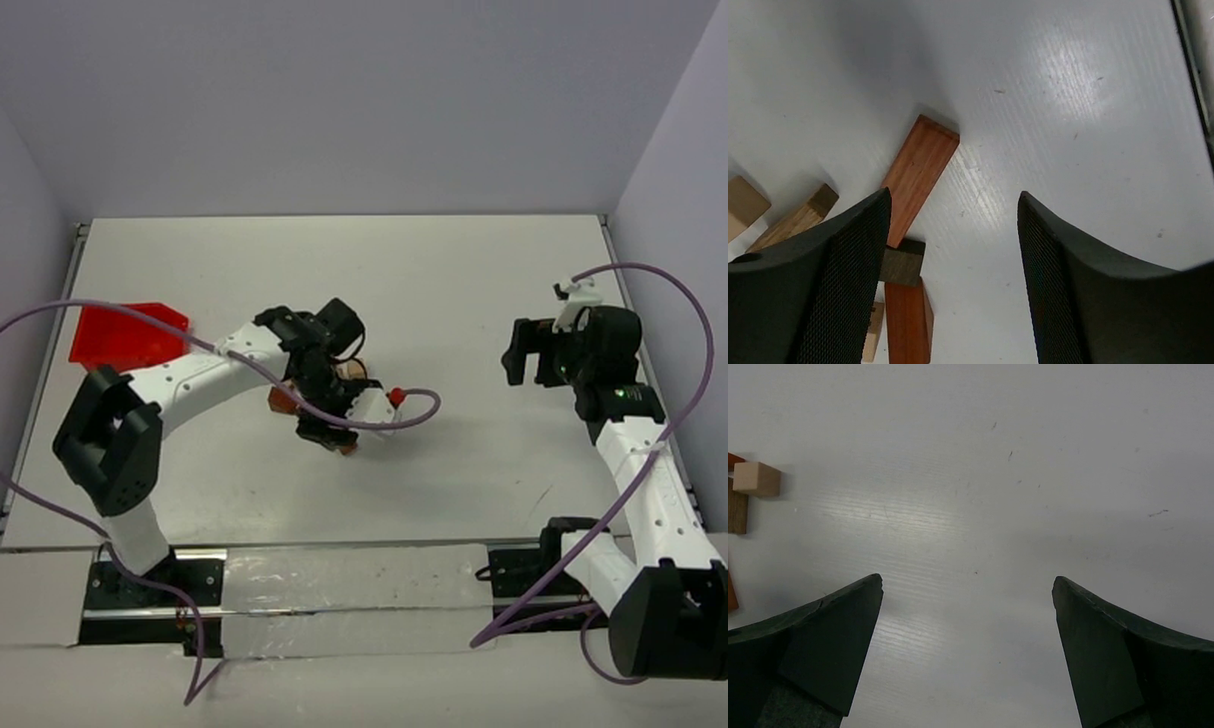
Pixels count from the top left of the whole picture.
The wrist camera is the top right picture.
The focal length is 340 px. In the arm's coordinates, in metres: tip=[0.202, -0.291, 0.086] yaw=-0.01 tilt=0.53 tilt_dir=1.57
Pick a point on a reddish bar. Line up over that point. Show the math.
Reddish bar: at (919, 168)
Where the gripper would land: (958, 150)
Error right in the image ≈ -0.024 m
Error up in the image ≈ -0.012 m
Image right, in the arm's axes = (cos(yaw), sin(yaw)) = (cos(-0.01), sin(-0.01)) = (1.000, -0.010)
Image up, in the arm's axes = (-sin(yaw), cos(yaw)) = (0.010, 1.000)
Move = error right × image right + error up × image up = -0.024 × (1.000, -0.010) + (-0.012) × (0.010, 1.000) = (-0.024, -0.012) m
New position = tip + move = (0.202, -0.291) + (-0.024, -0.012) = (0.178, -0.303) m
Distance to move = √((-0.024)² + (-0.012)²) = 0.027 m
Lined up before moving (within 0.02 m)? 0.027 ≥ 0.02, so no
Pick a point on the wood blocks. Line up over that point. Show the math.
Wood blocks: at (728, 211)
Where the gripper would land: (958, 150)
Error right in the image ≈ -0.139 m
Error up in the image ≈ -0.035 m
Image right, in the arm's axes = (cos(yaw), sin(yaw)) = (cos(-0.01), sin(-0.01)) = (1.000, -0.010)
Image up, in the arm's axes = (-sin(yaw), cos(yaw)) = (0.010, 1.000)
Move = error right × image right + error up × image up = -0.139 × (1.000, -0.010) + (-0.035) × (0.010, 1.000) = (-0.139, -0.034) m
New position = tip + move = (0.202, -0.291) + (-0.139, -0.034) = (0.063, -0.325) m
Distance to move = √((-0.139)² + (-0.034)²) = 0.143 m
Lined up before moving (within 0.02 m)? 0.143 ≥ 0.02, so no
